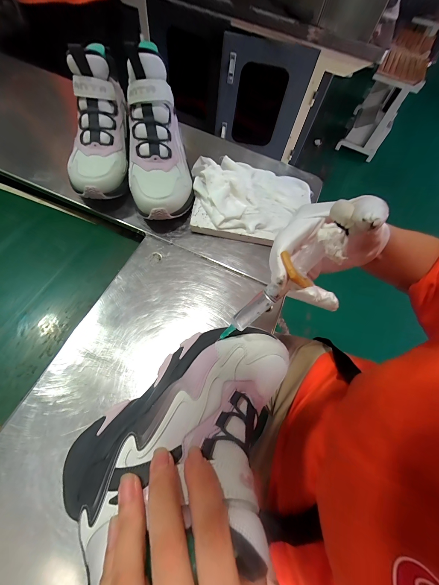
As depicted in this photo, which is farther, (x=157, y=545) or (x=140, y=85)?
(x=140, y=85)

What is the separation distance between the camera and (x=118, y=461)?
181mm

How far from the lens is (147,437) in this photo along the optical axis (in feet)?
0.605

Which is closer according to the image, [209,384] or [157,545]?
[157,545]

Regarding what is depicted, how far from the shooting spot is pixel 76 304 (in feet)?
1.158

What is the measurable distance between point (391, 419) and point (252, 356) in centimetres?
13.2

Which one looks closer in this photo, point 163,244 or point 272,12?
point 163,244

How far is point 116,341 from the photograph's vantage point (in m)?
0.303

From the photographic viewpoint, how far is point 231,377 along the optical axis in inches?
8.65

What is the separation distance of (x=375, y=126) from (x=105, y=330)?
226.0cm

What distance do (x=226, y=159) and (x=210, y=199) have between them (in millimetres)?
104

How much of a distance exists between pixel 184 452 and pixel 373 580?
154mm

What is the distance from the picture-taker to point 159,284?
1.130 feet

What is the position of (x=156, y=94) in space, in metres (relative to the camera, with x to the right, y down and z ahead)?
(-0.084, -0.266, 0.324)

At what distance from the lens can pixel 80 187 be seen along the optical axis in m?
0.354

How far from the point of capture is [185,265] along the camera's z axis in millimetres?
364

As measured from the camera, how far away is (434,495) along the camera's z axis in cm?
16.6

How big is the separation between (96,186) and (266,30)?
1.205 m

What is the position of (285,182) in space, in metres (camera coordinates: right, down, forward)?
(0.124, -0.207, 0.457)

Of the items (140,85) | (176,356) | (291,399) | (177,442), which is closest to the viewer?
(177,442)

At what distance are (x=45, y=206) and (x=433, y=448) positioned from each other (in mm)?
590

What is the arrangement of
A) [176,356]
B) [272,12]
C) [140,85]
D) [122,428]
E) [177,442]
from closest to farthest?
[177,442], [122,428], [176,356], [140,85], [272,12]

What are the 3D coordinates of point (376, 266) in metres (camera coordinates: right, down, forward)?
(0.191, -0.032, 0.296)
